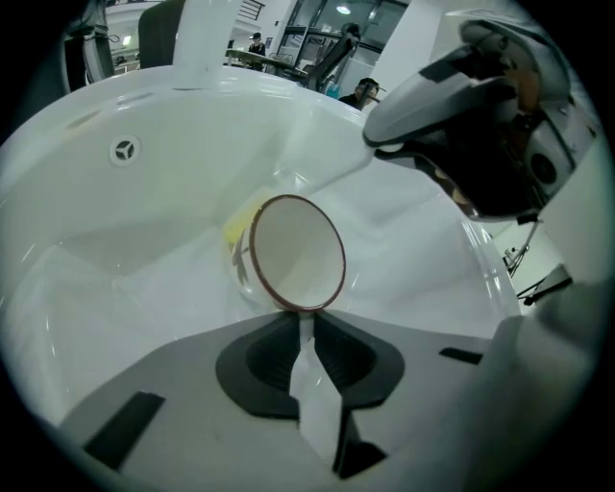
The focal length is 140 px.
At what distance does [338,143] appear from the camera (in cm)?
22.4

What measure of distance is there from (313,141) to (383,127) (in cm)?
20.9

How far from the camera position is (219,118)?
11.5cm

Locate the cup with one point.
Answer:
(298,255)

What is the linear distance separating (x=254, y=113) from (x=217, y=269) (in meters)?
0.201

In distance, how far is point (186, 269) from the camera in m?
0.138

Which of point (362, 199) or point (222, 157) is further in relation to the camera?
point (362, 199)

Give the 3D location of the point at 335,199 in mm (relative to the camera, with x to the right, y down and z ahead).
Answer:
(60, -82, 268)

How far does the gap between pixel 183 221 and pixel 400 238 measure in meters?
0.320

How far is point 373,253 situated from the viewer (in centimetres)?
23.6

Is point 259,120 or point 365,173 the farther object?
point 365,173

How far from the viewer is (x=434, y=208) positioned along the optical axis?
0.187m

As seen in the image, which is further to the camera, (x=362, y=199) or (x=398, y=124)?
(x=362, y=199)

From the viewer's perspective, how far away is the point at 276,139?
0.207 meters

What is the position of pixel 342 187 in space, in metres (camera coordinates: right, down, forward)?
(0.071, -0.101, 0.257)

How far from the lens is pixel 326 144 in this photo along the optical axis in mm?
233

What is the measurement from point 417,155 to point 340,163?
172 millimetres

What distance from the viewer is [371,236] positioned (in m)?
0.252
